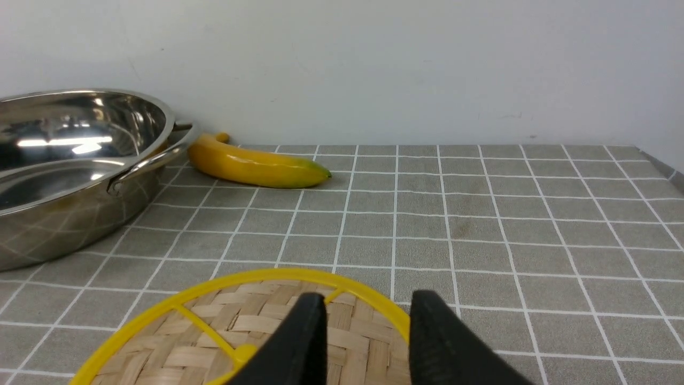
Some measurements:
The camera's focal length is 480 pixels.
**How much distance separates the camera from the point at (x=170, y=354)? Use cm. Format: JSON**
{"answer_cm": 29.2}

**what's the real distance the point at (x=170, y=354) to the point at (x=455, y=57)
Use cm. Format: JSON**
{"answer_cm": 38.9}

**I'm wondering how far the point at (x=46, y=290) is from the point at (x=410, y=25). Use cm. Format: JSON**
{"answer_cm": 40.1}

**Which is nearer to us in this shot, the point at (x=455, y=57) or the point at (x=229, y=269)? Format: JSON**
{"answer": "point at (x=229, y=269)"}

